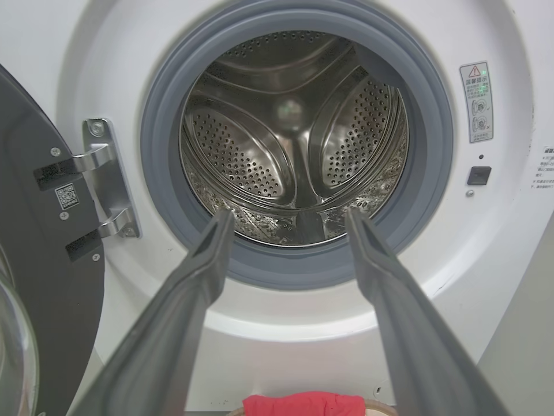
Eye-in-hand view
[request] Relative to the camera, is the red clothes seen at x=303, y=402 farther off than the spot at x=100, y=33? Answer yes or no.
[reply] Yes.
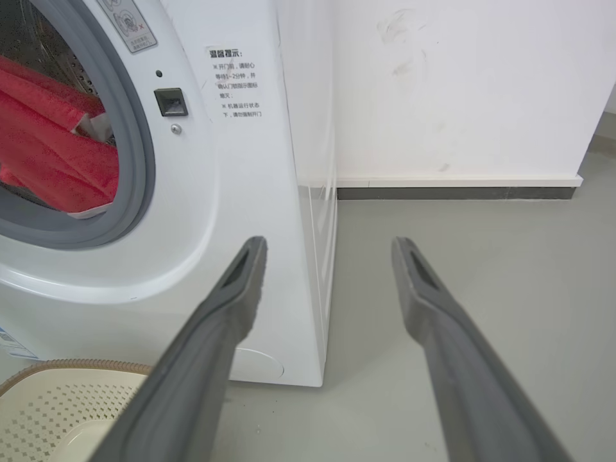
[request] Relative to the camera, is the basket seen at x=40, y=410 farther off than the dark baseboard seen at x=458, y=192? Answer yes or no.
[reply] No.
